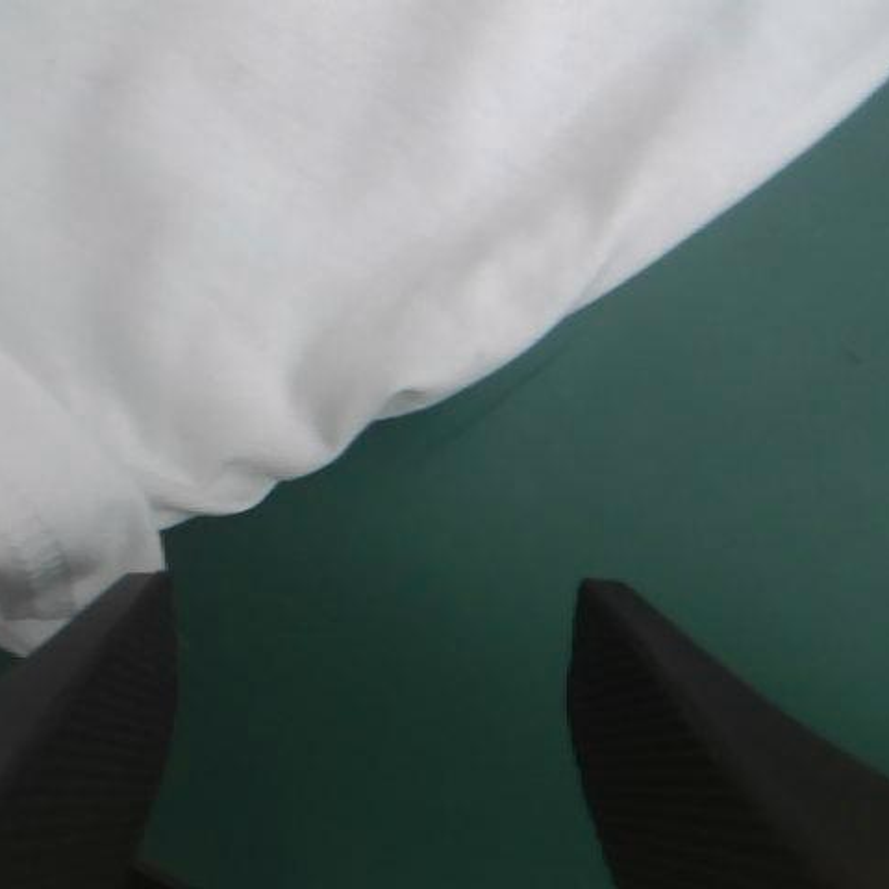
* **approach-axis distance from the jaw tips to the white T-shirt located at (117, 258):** 5.8 centimeters.
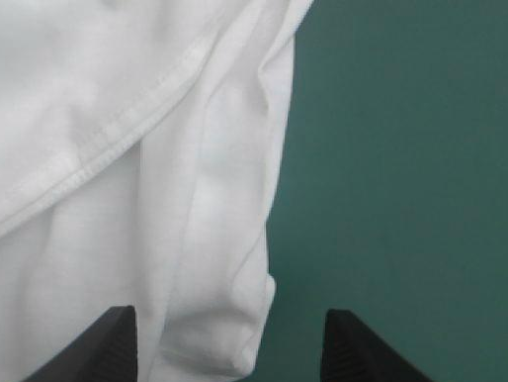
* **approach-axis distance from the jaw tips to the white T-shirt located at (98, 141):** 4.9 centimeters.
